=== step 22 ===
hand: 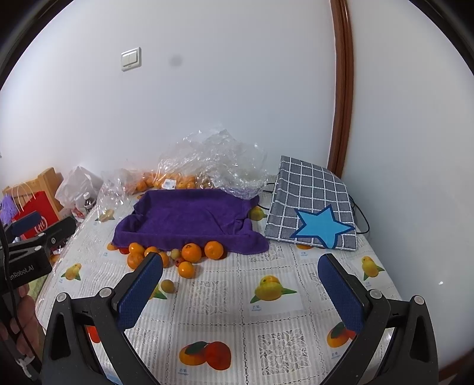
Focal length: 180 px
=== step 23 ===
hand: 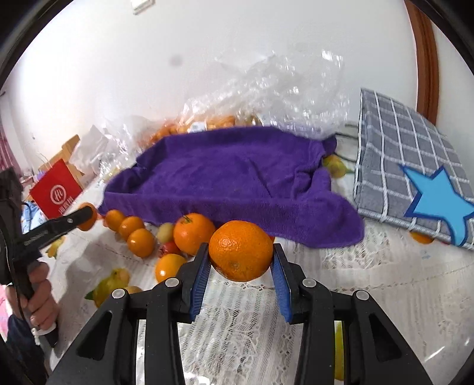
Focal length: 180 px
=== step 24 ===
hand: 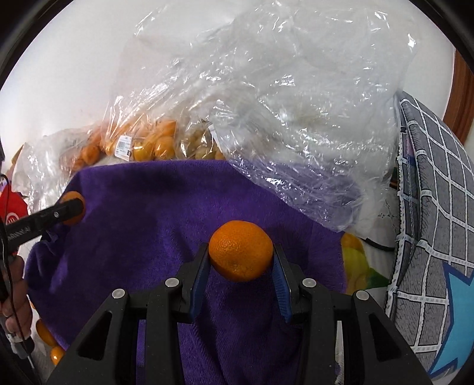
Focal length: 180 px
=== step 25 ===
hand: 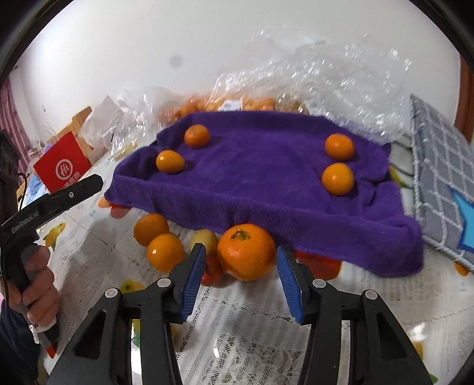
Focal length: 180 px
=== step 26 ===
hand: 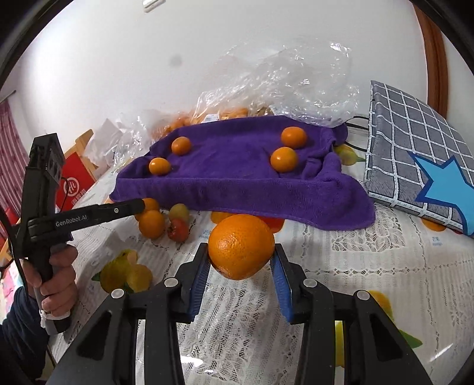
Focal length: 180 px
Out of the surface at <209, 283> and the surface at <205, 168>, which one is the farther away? surface at <205, 168>
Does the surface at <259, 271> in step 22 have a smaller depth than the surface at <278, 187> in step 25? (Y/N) N
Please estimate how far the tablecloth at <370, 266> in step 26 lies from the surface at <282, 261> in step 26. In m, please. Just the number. 0.089
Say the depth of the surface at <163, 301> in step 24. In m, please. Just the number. 0.062
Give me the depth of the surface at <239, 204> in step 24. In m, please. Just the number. 0.156
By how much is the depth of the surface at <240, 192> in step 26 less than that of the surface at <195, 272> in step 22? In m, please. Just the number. 0.167
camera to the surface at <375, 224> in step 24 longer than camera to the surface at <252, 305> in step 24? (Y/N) Y
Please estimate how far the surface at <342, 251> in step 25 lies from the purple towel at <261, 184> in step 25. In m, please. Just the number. 0.112
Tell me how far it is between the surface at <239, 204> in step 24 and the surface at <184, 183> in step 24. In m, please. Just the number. 0.060
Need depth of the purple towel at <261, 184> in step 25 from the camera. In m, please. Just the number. 0.200
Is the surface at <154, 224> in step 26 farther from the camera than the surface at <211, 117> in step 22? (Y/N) N
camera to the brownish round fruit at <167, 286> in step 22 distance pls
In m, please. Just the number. 0.303
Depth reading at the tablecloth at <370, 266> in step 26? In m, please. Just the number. 0.115
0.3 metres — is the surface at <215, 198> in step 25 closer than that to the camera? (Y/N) Y
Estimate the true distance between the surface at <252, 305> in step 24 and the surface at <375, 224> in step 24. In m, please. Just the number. 0.134
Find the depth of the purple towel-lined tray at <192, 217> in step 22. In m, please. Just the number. 0.496
